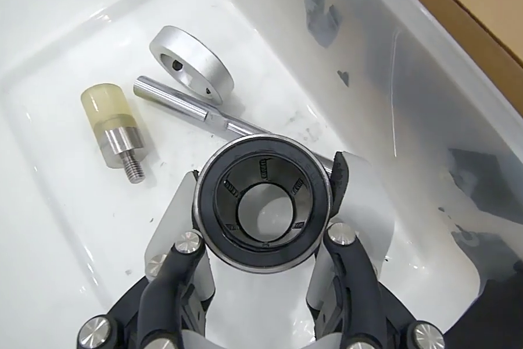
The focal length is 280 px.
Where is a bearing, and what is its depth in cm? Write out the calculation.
Location: (213, 220)
Endpoints: (237, 268), (286, 138)
Span in the image = sqrt((286 - 237)**2 + (268 - 138)**2) = 139 px
Actual span ~ 5.2 cm
Distance = focal length * actual span / span in the image = 280 * 5.2 / 139 = 10.5 cm
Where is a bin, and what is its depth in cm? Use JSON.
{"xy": [498, 133], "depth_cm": 8.2}
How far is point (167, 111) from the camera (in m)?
0.18
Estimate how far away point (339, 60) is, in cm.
13.5
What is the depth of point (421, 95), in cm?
10.2
